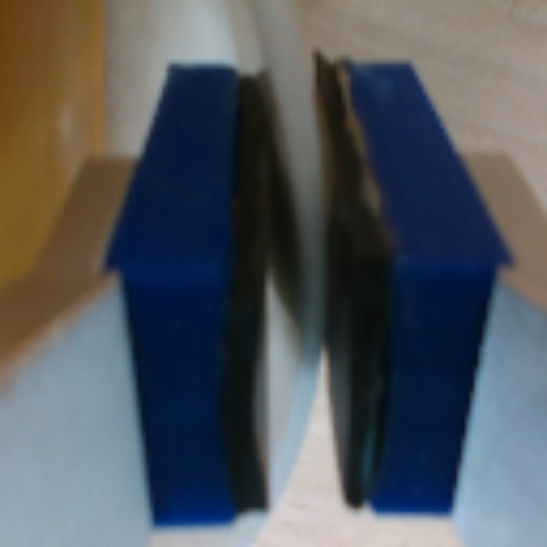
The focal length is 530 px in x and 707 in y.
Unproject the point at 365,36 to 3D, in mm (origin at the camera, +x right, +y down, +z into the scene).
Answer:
(16, -31, 92)

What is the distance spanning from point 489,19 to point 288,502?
0.381 ft

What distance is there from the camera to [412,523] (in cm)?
16.7

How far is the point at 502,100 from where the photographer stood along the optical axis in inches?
3.87

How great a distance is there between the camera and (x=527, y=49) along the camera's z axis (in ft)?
0.307

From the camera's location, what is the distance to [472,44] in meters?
0.093

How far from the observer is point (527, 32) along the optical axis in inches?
3.62

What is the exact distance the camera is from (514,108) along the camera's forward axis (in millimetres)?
99

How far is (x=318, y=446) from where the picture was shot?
0.490ft

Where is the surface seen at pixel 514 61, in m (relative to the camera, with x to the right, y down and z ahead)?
(0.043, -0.028, 0.095)

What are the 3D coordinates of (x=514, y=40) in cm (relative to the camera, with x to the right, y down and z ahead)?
(4.2, -3.0, 9.3)

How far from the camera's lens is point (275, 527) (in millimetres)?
170

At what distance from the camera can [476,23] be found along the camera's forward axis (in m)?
0.091
